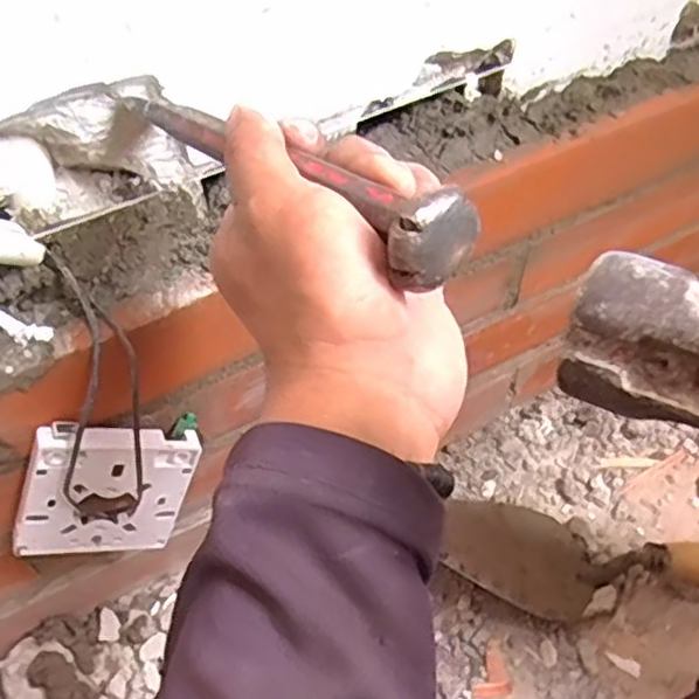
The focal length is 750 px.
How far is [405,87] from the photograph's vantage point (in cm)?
39.8

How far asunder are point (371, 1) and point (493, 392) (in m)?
0.347

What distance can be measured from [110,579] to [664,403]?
0.483 metres

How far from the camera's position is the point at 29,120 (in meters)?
0.326

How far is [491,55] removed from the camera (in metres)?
0.422

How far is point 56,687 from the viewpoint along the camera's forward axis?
494mm

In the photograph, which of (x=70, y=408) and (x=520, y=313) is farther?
(x=520, y=313)

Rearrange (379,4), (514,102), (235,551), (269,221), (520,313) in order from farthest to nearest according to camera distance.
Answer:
(520,313), (514,102), (379,4), (269,221), (235,551)

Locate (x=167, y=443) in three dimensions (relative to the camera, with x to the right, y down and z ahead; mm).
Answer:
(-101, 52, 414)

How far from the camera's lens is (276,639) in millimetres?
178

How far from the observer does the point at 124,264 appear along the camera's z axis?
0.389 m

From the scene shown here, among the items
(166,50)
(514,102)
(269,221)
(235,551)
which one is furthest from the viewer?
(514,102)

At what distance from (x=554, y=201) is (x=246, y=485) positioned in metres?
0.343

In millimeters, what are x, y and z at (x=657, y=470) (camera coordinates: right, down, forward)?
(251, 99, 607)

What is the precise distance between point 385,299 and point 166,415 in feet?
0.846

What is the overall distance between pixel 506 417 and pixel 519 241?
21.5cm

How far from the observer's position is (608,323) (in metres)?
0.132

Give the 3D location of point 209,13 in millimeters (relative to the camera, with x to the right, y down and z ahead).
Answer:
(-60, -145, 323)

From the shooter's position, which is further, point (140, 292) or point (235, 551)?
point (140, 292)

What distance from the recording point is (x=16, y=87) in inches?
12.10

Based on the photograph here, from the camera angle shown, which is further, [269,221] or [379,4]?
[379,4]

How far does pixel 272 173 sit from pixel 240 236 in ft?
0.069

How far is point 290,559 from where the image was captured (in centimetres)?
18.4
